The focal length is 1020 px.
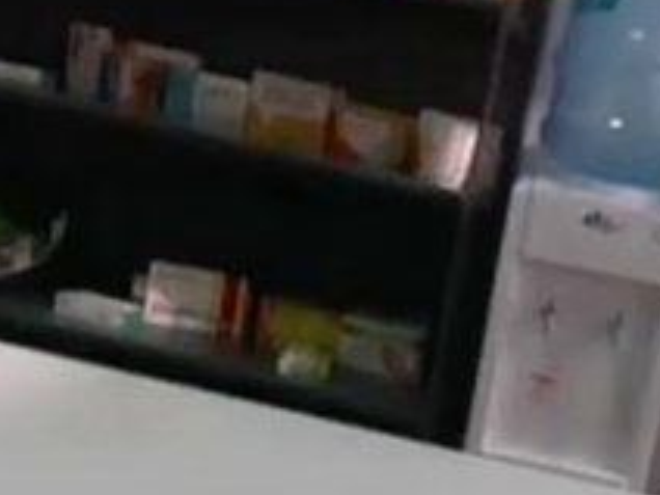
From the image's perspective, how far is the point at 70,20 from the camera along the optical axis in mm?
2152

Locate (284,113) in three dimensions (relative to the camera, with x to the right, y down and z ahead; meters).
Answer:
(-0.067, -0.235, 1.922)

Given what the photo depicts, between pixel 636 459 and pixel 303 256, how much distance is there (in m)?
0.78

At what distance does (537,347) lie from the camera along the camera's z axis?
158.7 cm

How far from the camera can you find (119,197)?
7.041 feet

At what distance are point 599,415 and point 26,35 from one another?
1325mm

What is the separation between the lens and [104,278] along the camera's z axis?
2182 millimetres

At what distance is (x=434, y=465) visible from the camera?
2.116 ft

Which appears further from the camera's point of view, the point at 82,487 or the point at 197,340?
the point at 197,340

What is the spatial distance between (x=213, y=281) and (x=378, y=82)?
0.48 m

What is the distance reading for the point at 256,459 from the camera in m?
0.63

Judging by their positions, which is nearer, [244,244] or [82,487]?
[82,487]

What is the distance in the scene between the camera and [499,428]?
1.62 metres

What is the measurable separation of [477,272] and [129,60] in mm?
752

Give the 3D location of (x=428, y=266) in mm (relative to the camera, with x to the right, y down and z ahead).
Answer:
(190, 36, 1956)

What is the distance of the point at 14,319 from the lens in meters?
1.95

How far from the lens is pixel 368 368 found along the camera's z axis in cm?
191.5

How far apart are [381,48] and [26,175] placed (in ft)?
2.46

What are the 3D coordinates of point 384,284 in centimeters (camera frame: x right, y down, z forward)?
(11.0, 7.2, 199.0)

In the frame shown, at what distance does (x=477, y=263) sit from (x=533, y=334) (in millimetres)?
293
